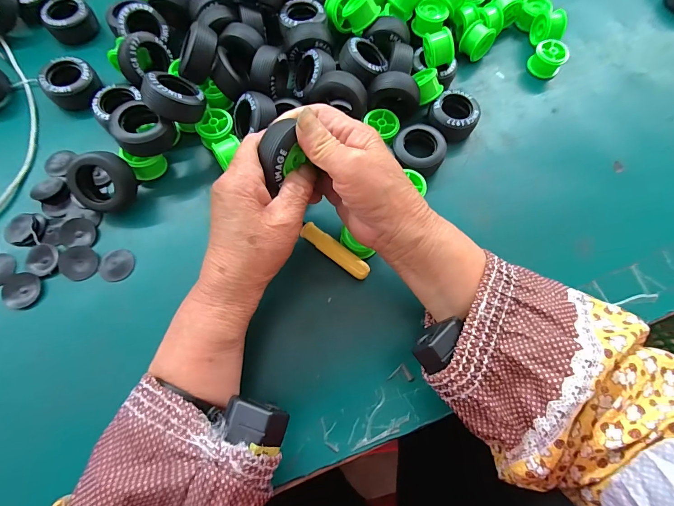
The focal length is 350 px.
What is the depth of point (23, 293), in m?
0.276
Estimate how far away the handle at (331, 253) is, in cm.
29.6
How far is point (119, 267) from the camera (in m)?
0.290
